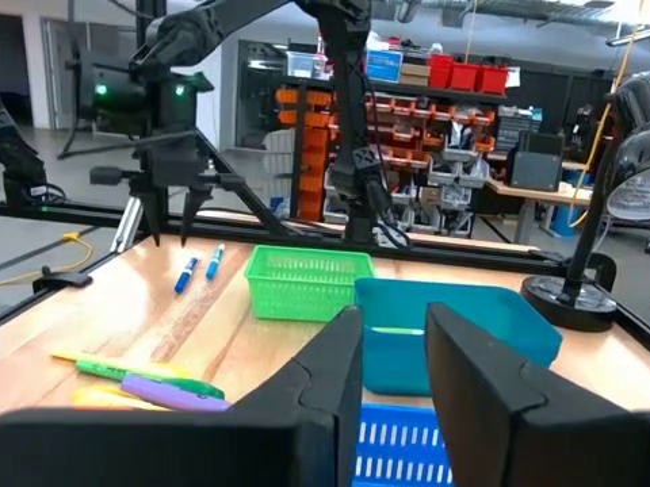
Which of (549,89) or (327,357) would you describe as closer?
(327,357)

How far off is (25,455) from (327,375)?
0.040 meters

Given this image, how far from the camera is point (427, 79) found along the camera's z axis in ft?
6.958

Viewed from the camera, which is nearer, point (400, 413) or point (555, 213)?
point (400, 413)

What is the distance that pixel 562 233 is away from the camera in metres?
3.410

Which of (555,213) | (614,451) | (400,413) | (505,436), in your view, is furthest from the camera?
(555,213)

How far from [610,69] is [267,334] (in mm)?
4890

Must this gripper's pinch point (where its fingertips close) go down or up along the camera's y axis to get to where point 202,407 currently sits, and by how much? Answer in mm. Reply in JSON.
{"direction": "down", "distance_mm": 108}

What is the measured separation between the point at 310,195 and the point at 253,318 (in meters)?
2.042

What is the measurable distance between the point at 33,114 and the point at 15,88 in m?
0.276

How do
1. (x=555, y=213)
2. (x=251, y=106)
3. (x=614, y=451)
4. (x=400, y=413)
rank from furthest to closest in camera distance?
(x=251, y=106) > (x=555, y=213) > (x=400, y=413) > (x=614, y=451)

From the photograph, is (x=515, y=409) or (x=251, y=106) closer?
(x=515, y=409)

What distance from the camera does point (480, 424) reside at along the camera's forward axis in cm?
7.1

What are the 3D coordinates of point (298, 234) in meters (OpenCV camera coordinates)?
(-0.043, -0.015, 0.743)

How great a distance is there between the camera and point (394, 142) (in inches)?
86.76

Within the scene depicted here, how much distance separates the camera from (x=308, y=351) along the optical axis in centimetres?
7.9

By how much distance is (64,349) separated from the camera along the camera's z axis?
417 mm

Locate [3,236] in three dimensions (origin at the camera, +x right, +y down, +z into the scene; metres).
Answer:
(-1.992, -0.046, 2.813)

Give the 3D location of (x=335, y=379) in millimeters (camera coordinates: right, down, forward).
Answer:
(2, 21, 68)

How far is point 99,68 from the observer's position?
0.492m

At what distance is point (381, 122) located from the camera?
7.021ft

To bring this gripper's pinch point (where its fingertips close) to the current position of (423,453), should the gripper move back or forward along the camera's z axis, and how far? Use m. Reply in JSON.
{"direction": "forward", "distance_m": 0.180}

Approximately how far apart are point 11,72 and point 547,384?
567.5 centimetres

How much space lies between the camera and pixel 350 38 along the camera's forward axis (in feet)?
2.083

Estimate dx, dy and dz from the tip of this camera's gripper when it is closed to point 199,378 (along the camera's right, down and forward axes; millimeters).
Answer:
(-127, 101, 289)

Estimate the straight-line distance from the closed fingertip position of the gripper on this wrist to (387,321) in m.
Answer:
0.399

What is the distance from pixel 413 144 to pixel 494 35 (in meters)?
2.646
